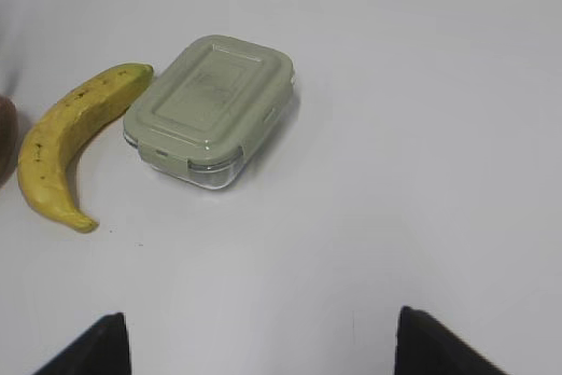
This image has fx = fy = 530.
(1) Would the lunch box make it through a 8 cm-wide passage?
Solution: no
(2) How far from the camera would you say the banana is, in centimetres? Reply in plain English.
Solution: Around 45.4 cm.
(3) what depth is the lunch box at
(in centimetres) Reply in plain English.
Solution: Around 41.7 cm.
